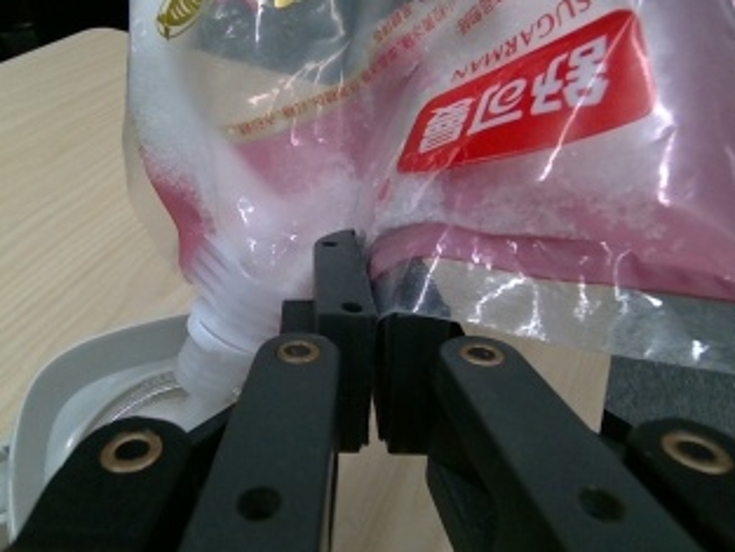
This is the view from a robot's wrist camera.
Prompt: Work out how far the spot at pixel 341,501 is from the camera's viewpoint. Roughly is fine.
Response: Around 22 centimetres.

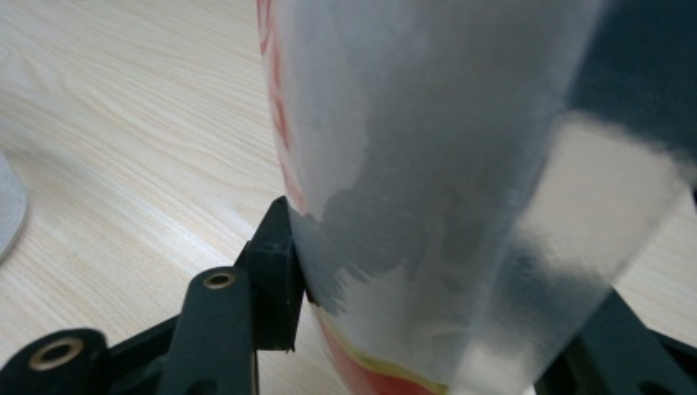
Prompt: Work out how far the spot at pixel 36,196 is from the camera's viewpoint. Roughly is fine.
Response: Around 21 centimetres.

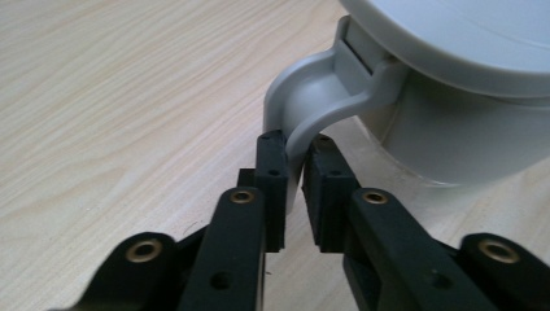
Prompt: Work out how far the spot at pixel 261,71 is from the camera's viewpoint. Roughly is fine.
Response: Around 21 centimetres.

